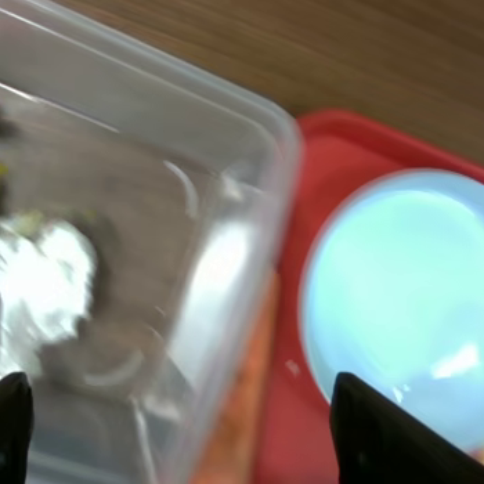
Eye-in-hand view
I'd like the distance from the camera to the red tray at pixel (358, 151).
Around 12.1 inches
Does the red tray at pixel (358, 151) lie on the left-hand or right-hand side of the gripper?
Right
